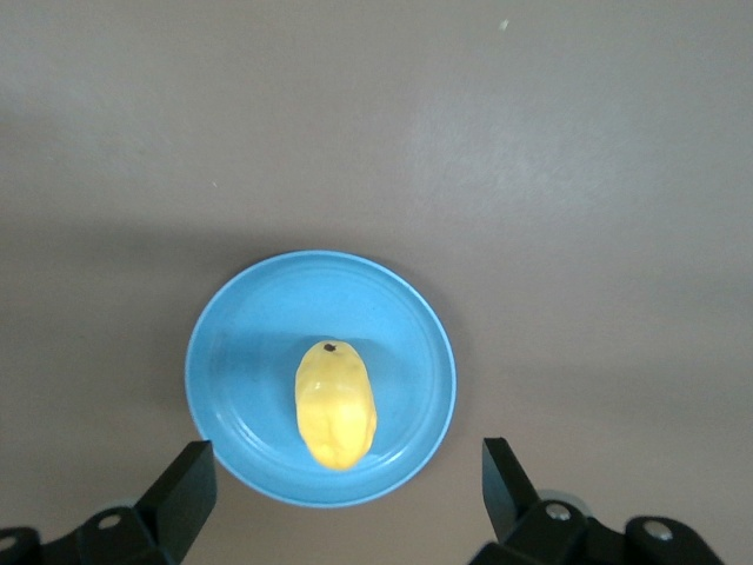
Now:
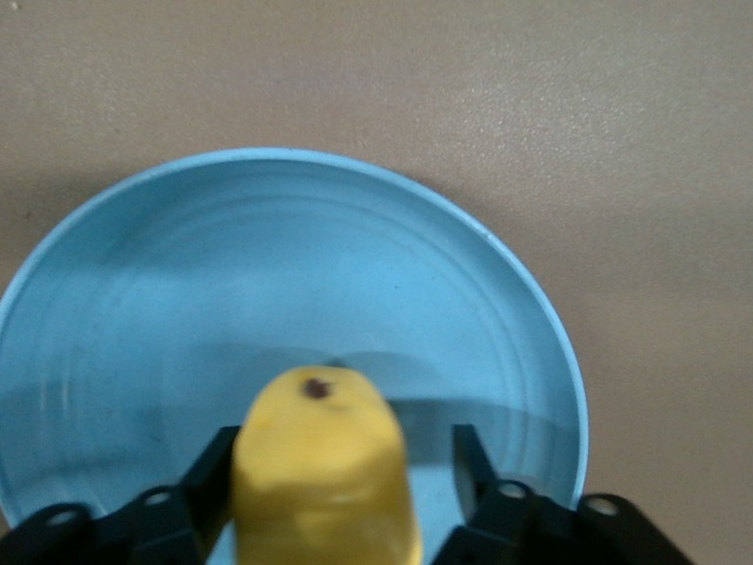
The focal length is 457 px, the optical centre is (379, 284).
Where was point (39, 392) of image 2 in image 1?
[206, 352]
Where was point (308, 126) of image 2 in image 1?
[335, 236]
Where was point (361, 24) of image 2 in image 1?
[360, 194]
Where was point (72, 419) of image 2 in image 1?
[217, 367]
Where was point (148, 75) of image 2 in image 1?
[266, 212]
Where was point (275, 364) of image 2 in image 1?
[315, 343]
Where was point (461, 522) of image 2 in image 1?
on the gripper
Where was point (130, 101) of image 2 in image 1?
[256, 222]
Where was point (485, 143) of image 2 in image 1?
[413, 245]
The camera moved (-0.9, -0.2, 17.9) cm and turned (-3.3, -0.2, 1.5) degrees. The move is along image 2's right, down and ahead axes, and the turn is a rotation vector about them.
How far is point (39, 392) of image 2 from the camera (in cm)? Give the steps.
Match in image 1: (206, 352)
Lens distortion: small
Corrected for the turn = (206, 352) rotated by (3.3, 0.2, -1.5) degrees = (211, 330)
Parallax in x = 211 - 39 = 172 px
Pixels from centre = 211 - 379 = -168 px
Depth = (focal length * move right - pixels from centre * move ahead) / parallax = (457 * (-0.9) - (-168) * 17.9) / 172 = (-411.3 - (-3007.2)) / 172 = 2595.9 / 172 = 15.1 cm
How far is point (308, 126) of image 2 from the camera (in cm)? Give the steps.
Match in image 1: (335, 236)
Lens distortion: small
Corrected for the turn = (335, 236) rotated by (3.3, 0.2, -1.5) degrees = (335, 210)
Parallax in y = 210 - 126 = 84 px
Pixels from centre = 210 - 284 = -74 px
Depth = (focal length * move down - pixels from centre * move ahead) / parallax = (457 * (-0.2) - (-74) * 17.9) / 84 = (-91.4 - (-1324.6)) / 84 = 1233.2 / 84 = 14.7 cm
